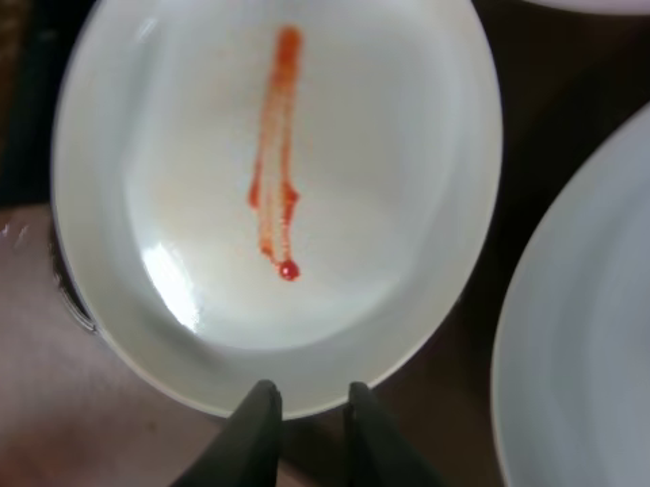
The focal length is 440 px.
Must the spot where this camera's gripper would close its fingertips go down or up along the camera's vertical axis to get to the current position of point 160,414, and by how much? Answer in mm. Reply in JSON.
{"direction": "down", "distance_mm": 47}

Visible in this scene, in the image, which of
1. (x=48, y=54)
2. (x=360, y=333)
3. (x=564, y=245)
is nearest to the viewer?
(x=564, y=245)

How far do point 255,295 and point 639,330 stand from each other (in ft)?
0.424

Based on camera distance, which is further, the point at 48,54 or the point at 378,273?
the point at 48,54

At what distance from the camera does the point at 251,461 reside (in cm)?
6.3

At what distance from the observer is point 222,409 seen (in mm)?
164

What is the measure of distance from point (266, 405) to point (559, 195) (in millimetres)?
102

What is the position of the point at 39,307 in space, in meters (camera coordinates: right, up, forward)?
(-0.161, -0.036, 0.241)

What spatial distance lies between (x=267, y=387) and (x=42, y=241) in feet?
0.700

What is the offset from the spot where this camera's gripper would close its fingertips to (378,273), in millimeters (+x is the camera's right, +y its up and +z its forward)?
(23, 24, 64)

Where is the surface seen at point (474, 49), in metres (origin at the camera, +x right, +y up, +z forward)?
(0.044, 0.057, 0.130)

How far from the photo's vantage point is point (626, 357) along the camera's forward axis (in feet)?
0.423

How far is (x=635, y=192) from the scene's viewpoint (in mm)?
124

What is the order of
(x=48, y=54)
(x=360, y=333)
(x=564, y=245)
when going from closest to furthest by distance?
(x=564, y=245) → (x=360, y=333) → (x=48, y=54)

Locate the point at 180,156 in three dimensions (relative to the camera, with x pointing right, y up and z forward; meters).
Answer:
(-0.065, 0.039, 0.195)

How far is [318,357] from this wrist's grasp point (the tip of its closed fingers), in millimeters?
68

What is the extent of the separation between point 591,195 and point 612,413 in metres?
0.064

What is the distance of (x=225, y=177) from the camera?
0.185 metres

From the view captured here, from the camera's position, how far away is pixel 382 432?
7.0 cm

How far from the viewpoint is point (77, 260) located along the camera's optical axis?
193 millimetres

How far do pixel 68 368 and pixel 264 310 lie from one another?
13.4 centimetres

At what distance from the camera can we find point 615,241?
12.7cm

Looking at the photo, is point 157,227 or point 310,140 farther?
point 157,227

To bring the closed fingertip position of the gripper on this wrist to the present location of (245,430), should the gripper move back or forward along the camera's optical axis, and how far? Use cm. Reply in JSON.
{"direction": "back", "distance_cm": 2.6}

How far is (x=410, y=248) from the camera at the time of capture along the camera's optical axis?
0.508ft

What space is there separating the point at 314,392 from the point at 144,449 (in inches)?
4.51

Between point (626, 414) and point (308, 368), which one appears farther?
point (308, 368)
